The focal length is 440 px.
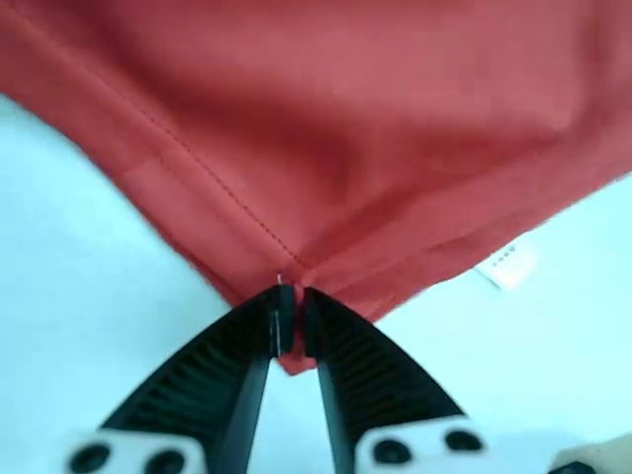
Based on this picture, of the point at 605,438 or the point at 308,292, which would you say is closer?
the point at 308,292

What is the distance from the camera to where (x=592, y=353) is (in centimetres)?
14.9

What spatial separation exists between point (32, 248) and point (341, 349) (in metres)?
0.10

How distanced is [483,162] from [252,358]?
8.3cm

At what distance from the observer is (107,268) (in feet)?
0.46

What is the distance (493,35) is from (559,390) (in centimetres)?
11.9

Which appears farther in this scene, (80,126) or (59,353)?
(59,353)

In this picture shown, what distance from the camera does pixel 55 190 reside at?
0.13 metres

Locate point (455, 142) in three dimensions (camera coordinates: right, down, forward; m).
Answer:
(0.039, -0.027, 0.125)

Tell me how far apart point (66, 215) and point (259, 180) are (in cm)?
5.9

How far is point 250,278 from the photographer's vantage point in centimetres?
13.8

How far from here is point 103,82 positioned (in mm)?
120

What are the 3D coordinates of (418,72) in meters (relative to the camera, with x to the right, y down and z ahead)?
(0.027, -0.044, 0.119)

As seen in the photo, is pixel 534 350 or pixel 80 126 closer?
pixel 80 126

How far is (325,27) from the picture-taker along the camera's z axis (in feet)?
0.38

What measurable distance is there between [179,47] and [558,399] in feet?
0.54

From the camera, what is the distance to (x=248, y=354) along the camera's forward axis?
0.334 ft

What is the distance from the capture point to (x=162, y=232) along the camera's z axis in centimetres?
13.4

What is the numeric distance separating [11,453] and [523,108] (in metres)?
0.22

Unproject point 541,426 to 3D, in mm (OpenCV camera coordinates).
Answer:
(82, 68, 162)

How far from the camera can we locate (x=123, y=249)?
13.8 cm
